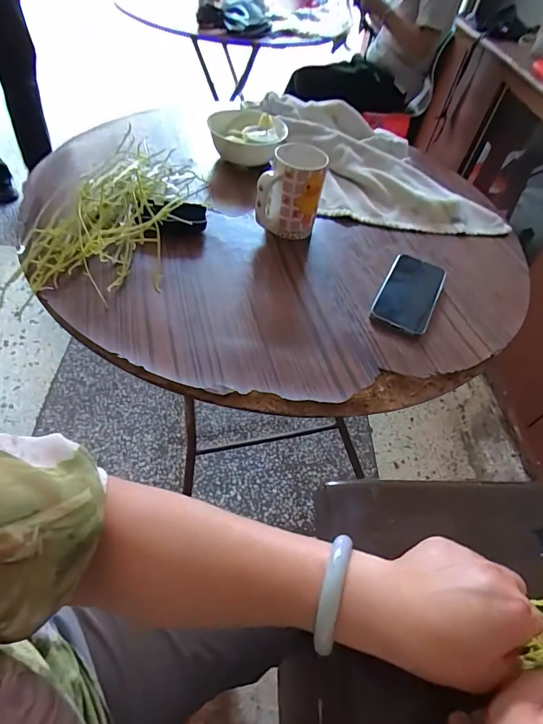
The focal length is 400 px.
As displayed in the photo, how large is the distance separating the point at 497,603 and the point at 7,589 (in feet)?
0.934

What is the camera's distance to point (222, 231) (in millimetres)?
629

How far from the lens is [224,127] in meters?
0.808

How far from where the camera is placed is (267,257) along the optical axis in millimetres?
624

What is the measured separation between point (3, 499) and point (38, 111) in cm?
178.2

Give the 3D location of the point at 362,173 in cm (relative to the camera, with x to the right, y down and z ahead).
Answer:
(18.0, -37.3, 79.3)

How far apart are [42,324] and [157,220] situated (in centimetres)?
111.6

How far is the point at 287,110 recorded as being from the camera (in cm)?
90.1

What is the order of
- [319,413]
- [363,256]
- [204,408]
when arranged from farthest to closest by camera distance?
[204,408] > [363,256] > [319,413]

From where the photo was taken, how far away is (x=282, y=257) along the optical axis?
0.628m

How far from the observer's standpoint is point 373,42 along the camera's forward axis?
1723 mm

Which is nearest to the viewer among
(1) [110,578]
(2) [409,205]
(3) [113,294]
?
(1) [110,578]

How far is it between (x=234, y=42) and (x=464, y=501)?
5.935 ft

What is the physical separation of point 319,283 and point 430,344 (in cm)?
17.9

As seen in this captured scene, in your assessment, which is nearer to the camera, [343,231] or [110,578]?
[110,578]

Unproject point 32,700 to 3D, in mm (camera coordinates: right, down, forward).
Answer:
(-147, 209, 247)

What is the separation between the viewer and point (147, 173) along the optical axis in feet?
2.223

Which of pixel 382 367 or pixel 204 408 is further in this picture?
pixel 204 408

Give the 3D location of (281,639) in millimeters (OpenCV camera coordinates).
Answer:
(13, 341, 491)

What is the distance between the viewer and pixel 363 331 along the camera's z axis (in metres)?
0.545

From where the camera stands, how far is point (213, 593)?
26.6cm

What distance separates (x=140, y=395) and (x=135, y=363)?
89.3cm

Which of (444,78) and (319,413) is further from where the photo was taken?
(444,78)
